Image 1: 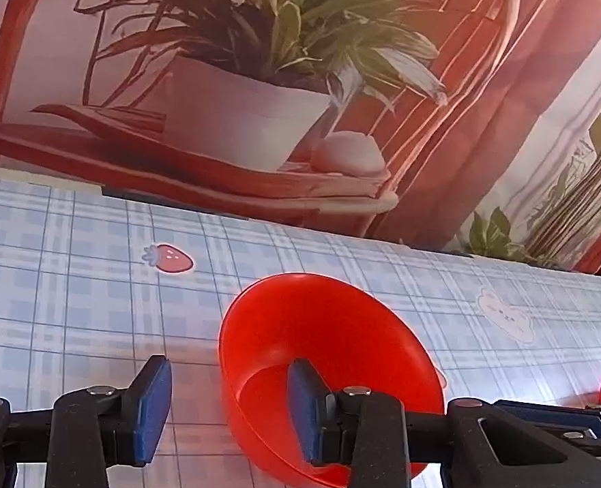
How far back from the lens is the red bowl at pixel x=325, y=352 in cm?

24.5 cm

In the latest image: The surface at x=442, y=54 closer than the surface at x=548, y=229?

Yes

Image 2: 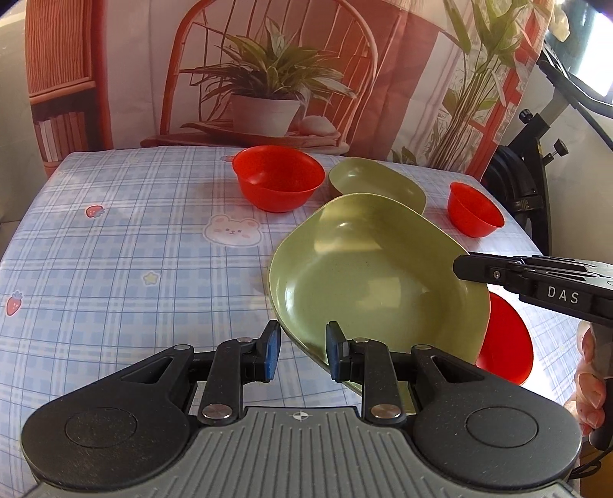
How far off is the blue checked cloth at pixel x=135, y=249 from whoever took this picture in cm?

25.3 cm

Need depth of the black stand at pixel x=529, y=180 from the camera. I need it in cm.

64.5 cm

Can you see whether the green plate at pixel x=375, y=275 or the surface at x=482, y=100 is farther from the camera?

The surface at x=482, y=100

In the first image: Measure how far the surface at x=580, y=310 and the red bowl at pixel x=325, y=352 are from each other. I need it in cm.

35.5 cm

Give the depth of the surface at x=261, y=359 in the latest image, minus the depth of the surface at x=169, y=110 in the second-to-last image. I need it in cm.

-26.3 cm

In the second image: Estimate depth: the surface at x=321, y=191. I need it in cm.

38.1 cm

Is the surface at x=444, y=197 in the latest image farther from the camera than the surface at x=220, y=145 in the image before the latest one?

Yes

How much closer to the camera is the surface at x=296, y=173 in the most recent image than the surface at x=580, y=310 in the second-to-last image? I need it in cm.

11.1 cm

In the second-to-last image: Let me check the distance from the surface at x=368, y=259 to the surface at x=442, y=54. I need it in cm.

18.4 cm

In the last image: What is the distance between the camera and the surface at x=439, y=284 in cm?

19.9 cm

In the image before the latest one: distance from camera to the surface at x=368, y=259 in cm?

36.5 cm

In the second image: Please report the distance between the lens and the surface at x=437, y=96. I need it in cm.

51.9 cm

